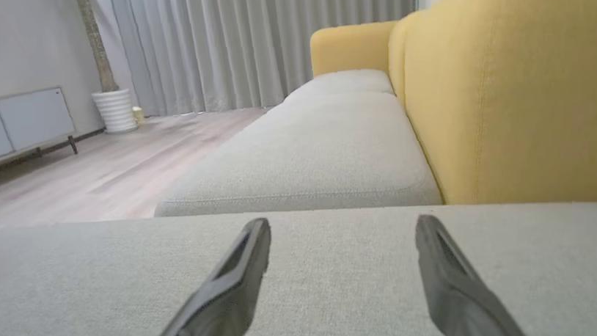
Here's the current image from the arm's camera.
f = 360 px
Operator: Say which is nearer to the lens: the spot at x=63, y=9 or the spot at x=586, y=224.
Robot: spot at x=586, y=224
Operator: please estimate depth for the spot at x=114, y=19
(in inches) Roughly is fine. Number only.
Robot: 156
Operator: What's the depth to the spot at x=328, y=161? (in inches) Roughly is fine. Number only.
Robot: 28
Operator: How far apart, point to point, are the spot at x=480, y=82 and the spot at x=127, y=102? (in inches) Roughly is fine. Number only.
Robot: 138
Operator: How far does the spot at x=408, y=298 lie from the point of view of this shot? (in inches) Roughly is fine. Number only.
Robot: 11
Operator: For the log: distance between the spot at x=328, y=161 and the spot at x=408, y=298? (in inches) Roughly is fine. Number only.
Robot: 18
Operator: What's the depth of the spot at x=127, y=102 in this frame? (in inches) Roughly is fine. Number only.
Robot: 137
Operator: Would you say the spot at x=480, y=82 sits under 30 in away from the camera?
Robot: Yes
